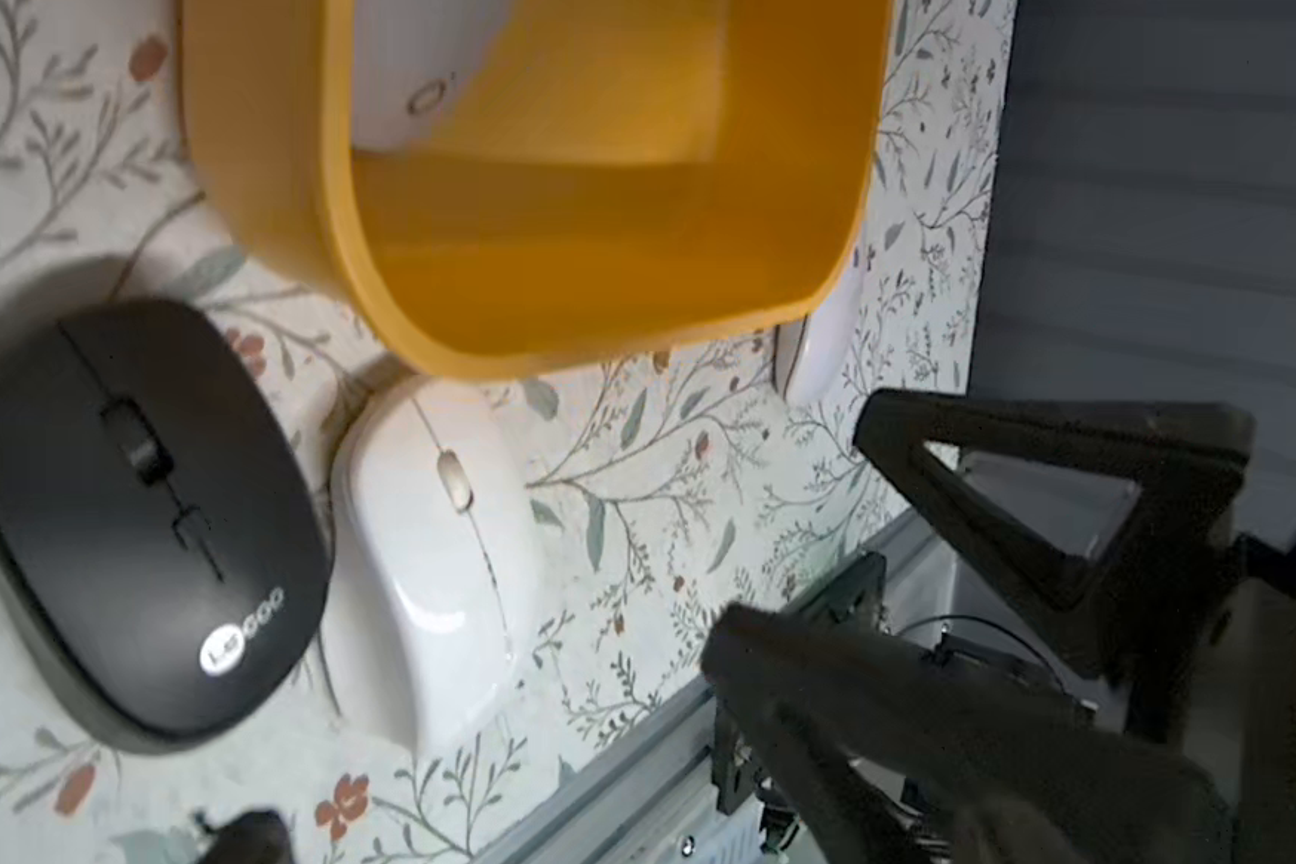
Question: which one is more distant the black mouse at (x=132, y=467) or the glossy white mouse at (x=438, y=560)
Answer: glossy white mouse

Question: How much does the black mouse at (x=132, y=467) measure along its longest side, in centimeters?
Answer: 8.5

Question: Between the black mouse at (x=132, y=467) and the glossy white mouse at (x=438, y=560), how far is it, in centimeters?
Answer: 8.7

